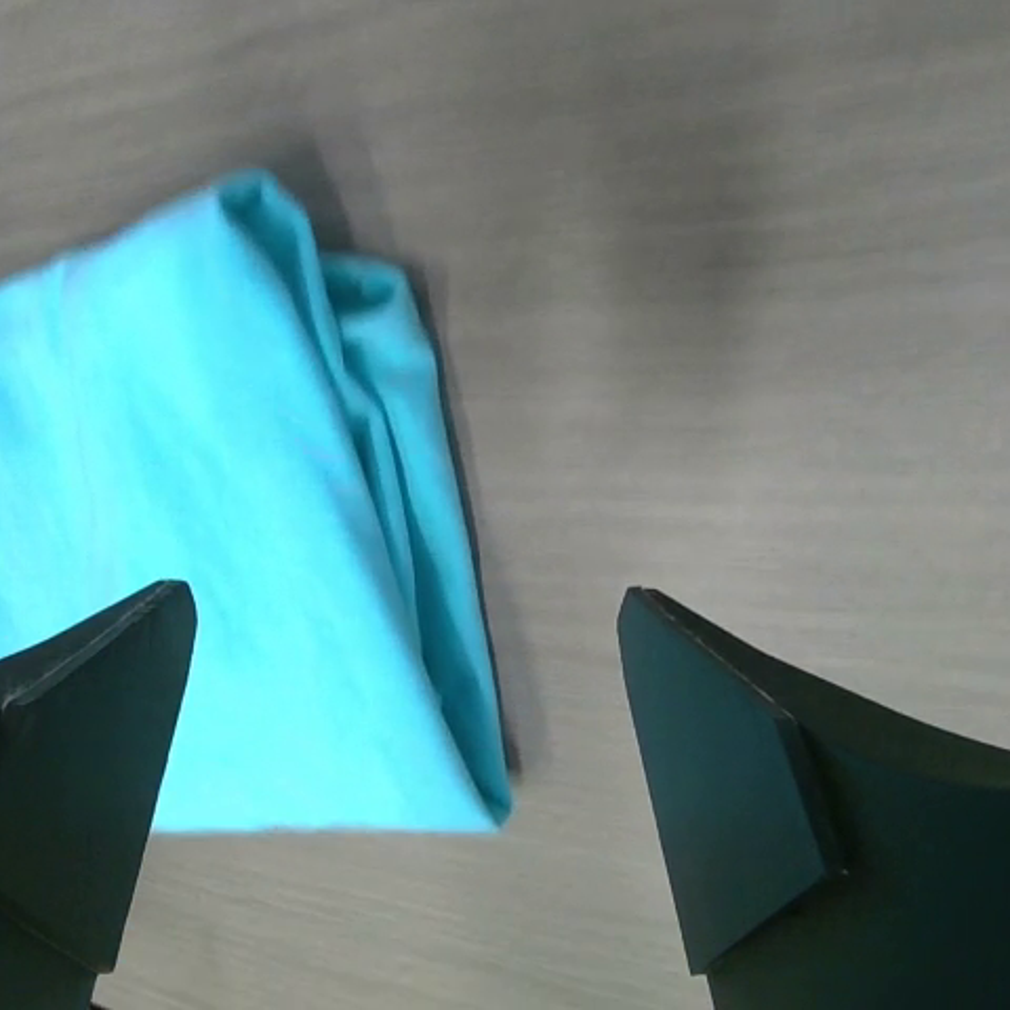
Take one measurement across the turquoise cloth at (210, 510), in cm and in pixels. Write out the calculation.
True size ≈ 20.5 cm
Edge pixels: (101, 244), (340, 828)
Size in the image = sqrt((340 - 101)^2 + (828 - 244)^2) = 631 px
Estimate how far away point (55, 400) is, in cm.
27.9
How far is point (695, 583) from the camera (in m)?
0.230
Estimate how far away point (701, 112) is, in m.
0.186
